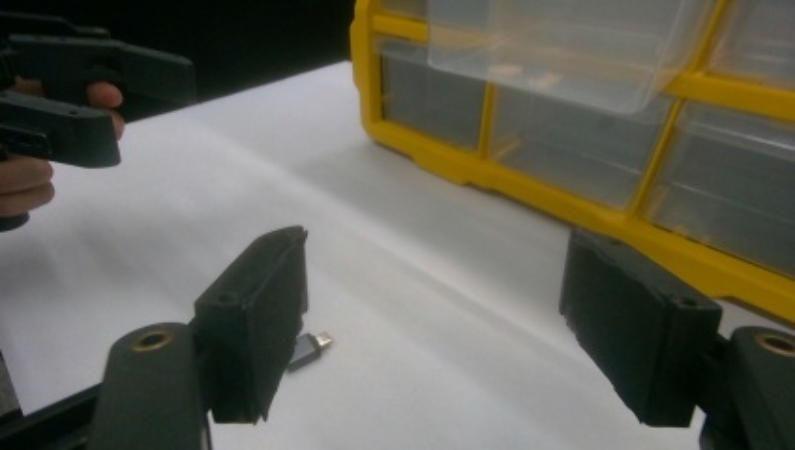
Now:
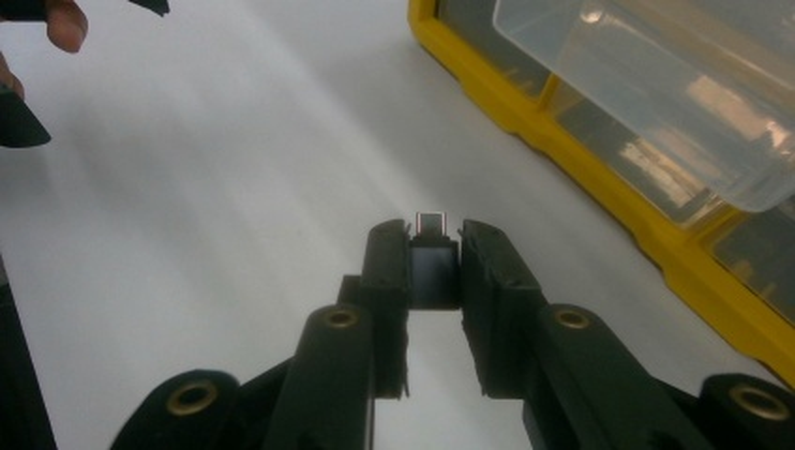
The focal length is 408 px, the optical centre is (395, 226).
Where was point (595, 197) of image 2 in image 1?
[547, 214]
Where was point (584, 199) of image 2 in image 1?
[538, 217]
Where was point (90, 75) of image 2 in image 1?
[96, 197]
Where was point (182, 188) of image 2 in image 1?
[184, 261]
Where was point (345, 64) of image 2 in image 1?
[318, 163]
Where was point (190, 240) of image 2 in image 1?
[194, 298]
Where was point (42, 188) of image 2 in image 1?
[47, 280]
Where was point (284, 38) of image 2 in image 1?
[264, 154]
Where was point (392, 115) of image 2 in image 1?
[364, 188]
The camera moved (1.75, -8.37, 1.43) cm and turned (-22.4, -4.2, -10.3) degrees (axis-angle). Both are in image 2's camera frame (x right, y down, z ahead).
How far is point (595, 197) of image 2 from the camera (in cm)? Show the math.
Same point in image 1: (547, 214)
Lens distortion: small
Without the rotation = (547, 214) rotated by (22.4, 4.2, 10.3) degrees = (611, 76)
Disparity in y = 76 - 197 = -121 px
Pixels from centre = 76 - 226 = -150 px
Depth = (focal length * move down - pixels from centre * move ahead) / disparity = (408 * (-8.37) - (-150) * 1.43) / (-121) = (-3414.96 - (-214.5)) / (-121) = -3200.46 / (-121) = 26.5 cm
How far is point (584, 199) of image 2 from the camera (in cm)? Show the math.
Same point in image 1: (538, 217)
Lens distortion: small
Without the rotation = (538, 217) rotated by (22.4, 4.2, 10.3) degrees = (600, 78)
Disparity in y = 78 - 199 = -121 px
Pixels from centre = 78 - 226 = -148 px
Depth = (focal length * move down - pixels from centre * move ahead) / disparity = (408 * (-8.37) - (-148) * 1.43) / (-121) = (-3414.96 - (-211.64)) / (-121) = -3203.32 / (-121) = 26.5 cm
